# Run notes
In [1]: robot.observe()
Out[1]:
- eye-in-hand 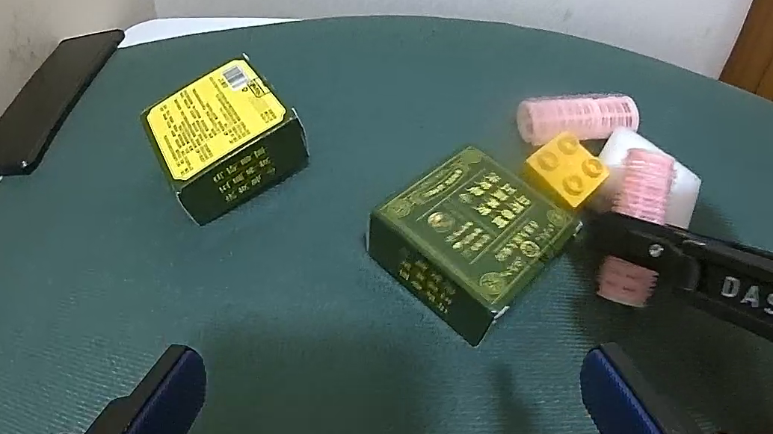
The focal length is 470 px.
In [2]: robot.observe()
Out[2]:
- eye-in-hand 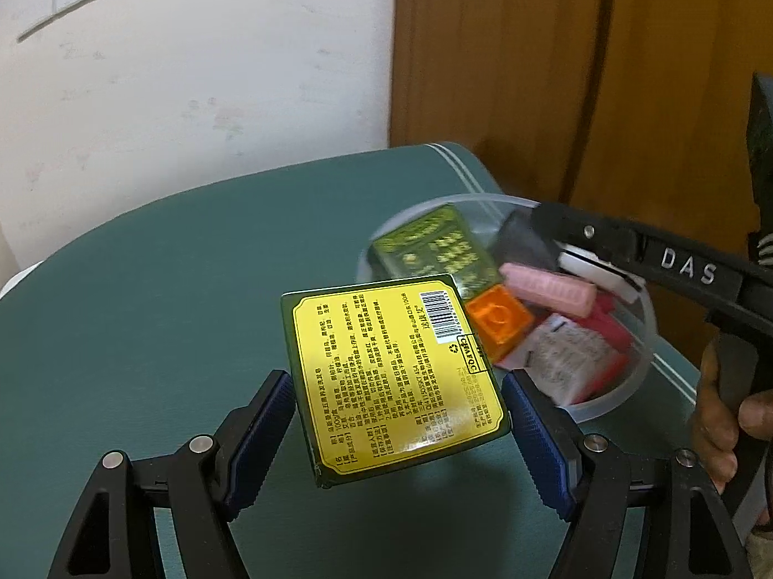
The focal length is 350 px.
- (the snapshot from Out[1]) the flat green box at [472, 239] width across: 6.1 centimetres
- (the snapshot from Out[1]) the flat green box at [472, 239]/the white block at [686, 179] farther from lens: The white block
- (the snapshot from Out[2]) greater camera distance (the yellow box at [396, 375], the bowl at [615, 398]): The bowl
